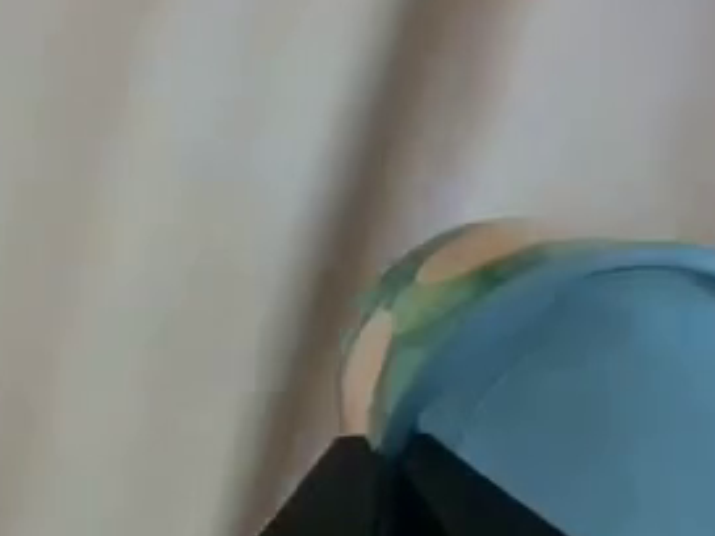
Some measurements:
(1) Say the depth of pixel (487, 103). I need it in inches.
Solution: The depth is 9.3 inches.
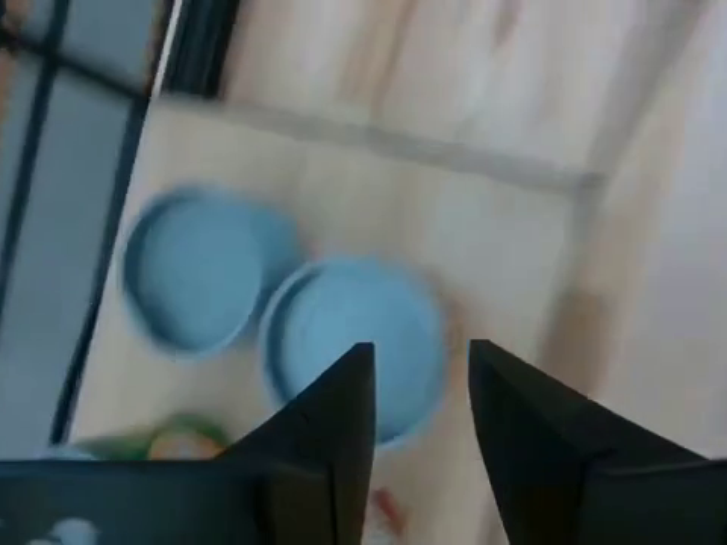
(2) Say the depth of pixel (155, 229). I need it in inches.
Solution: The depth is 8.0 inches.
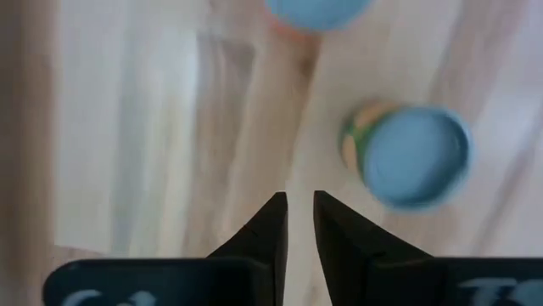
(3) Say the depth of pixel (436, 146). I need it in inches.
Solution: The depth is 6.6 inches.
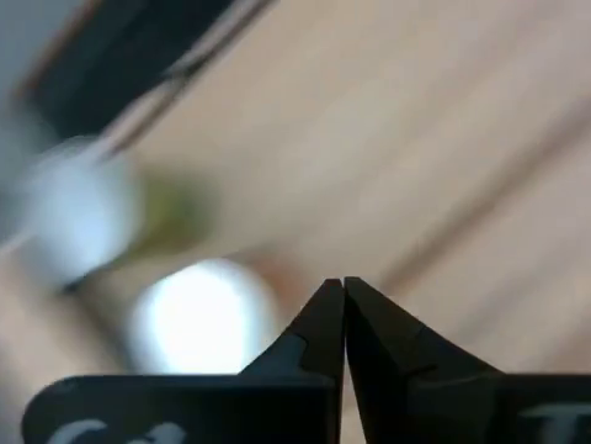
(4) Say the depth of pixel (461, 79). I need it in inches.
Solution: The depth is 10.3 inches.
